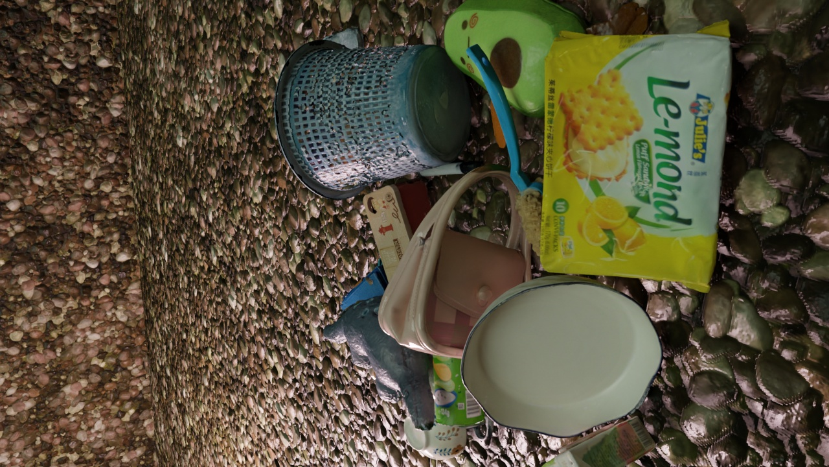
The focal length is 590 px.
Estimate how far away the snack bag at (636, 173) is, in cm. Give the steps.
Opposite edges: (636, 35), (636, 278)
Physical span ~ 22.9 cm
Span in the image = 278 - 35 = 243 px
Distance from the camera = focal length * physical span / span in the image = 590 * 22.9 / 243 = 55.6 cm
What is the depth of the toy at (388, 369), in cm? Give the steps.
Opposite edges: (335, 321), (433, 424)
Physical span ~ 21.5 cm
Span in the image = sqrt((433 - 335)**2 + (424 - 321)**2) = 142 px
Distance from the camera = focal length * physical span / span in the image = 590 * 21.5 / 142 = 89.3 cm
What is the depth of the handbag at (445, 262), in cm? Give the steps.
Opposite edges: (517, 190), (389, 335)
Physical span ~ 23.1 cm
Span in the image = sqrt((517 - 389)**2 + (335 - 190)**2) = 193 px
Distance from the camera = focal length * physical span / span in the image = 590 * 23.1 / 193 = 70.6 cm
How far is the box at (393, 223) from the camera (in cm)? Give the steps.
Opposite edges: (366, 194), (392, 276)
Physical span ~ 13.1 cm
Span in the image = sqrt((392 - 366)**2 + (276 - 194)**2) = 86 px
Distance from the camera = focal length * physical span / span in the image = 590 * 13.1 / 86 = 89.9 cm
